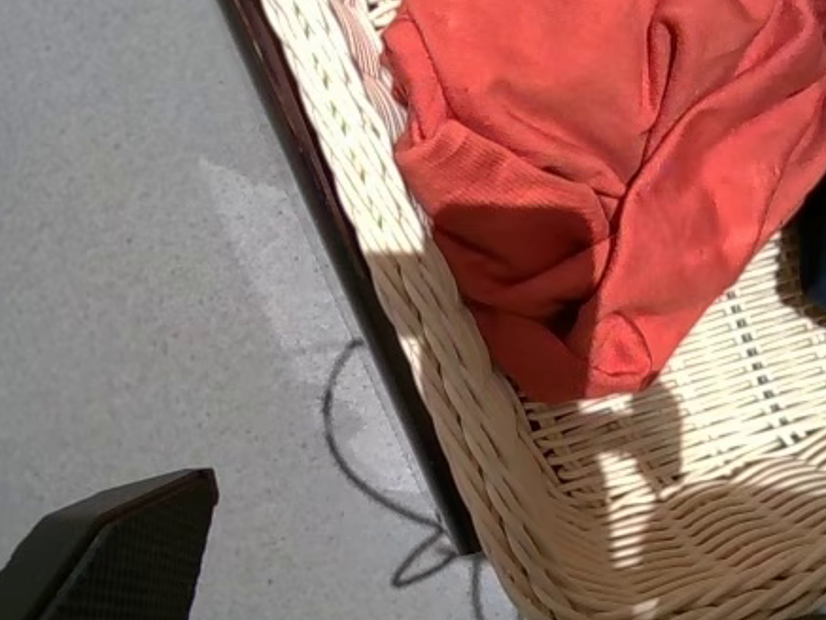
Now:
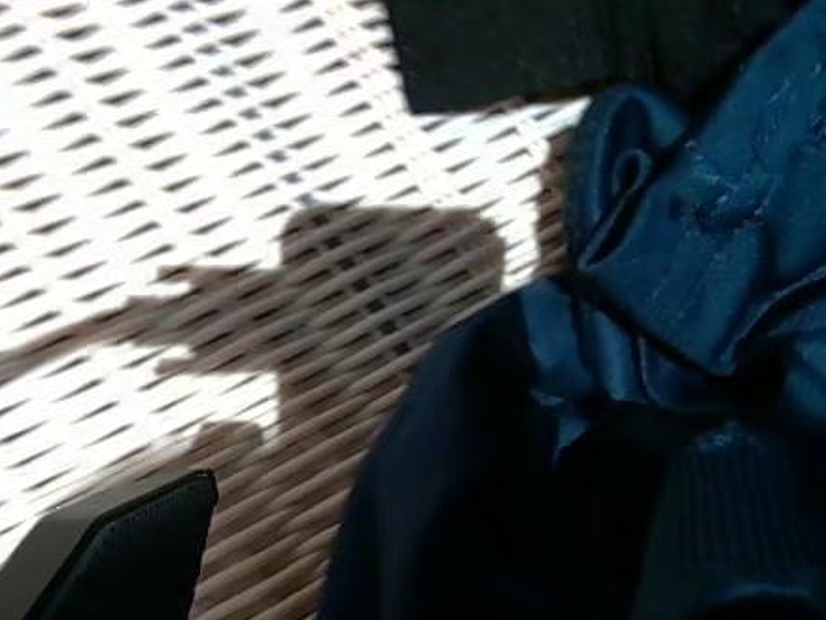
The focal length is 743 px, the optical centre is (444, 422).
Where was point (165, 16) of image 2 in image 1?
out of view
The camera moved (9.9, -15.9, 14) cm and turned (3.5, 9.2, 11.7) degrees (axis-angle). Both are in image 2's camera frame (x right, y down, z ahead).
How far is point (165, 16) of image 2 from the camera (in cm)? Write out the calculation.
In image 1: out of view, so can't triangulate
Estimated depth ≈ 14.1 cm
